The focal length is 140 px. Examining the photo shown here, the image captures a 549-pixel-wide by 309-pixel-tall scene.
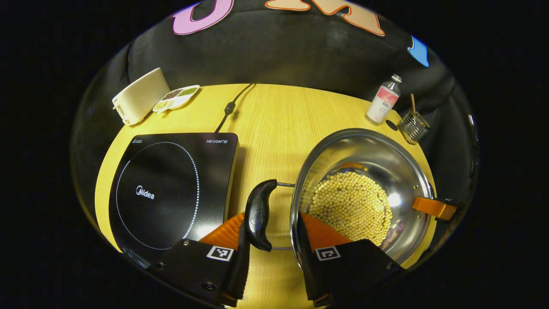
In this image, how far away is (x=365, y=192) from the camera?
0.591 ft

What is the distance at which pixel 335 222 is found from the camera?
15.5 centimetres

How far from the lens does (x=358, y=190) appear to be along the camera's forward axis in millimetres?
182

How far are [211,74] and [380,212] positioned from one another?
0.605 metres

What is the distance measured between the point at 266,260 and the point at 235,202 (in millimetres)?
108

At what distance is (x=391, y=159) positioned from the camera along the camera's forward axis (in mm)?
170

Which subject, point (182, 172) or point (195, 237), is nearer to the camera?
point (195, 237)

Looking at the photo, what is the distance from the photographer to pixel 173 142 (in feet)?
0.590

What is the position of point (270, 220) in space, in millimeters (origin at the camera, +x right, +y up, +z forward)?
(-5, -99, 172)

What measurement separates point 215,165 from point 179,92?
0.415 meters

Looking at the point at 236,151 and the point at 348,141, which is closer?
the point at 348,141

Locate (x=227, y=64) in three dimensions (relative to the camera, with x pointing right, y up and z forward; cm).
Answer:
(-14.8, 33.5, 32.1)

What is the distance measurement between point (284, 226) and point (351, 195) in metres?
0.111

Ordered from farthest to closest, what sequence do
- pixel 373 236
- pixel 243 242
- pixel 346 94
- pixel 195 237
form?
pixel 346 94 > pixel 373 236 > pixel 195 237 > pixel 243 242

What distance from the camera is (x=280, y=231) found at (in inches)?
6.42

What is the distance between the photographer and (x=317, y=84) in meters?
0.380

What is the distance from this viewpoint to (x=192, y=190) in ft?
0.470

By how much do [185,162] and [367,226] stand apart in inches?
11.29

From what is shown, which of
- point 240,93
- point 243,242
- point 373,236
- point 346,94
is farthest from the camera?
point 346,94

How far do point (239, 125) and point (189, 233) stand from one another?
24.2 centimetres

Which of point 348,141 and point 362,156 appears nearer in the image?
point 348,141

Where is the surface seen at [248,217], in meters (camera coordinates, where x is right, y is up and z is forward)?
(-0.023, -0.059, 0.106)

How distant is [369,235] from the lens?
135 millimetres
